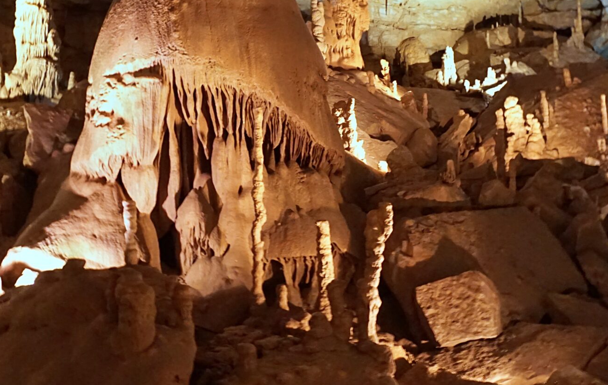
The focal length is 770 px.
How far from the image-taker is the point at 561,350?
8.21 metres

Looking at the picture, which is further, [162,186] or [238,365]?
[162,186]

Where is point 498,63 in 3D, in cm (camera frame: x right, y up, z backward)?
(554, 367, -2203)

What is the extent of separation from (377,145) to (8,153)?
596 centimetres

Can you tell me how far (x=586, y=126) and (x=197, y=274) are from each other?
25.5 feet

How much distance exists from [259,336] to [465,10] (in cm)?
1979

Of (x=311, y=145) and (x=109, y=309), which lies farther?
(x=311, y=145)

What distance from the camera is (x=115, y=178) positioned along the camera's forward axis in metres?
8.98

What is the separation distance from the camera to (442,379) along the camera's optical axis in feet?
26.4

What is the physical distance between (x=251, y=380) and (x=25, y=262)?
125 inches

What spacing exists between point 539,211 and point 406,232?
85.9 inches

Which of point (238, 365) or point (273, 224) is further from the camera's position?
point (273, 224)

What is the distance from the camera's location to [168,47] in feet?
28.3

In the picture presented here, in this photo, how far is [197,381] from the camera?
269 inches

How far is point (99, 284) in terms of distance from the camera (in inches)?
257

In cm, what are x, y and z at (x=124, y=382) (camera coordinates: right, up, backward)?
(-137, -145, -590)

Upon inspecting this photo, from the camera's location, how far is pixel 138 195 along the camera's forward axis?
8.95 metres

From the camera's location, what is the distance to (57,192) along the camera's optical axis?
370 inches

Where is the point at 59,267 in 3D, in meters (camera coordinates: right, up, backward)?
(-2.49, -0.76, -7.81)

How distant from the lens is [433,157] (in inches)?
539

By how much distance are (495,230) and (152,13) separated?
4.97 metres
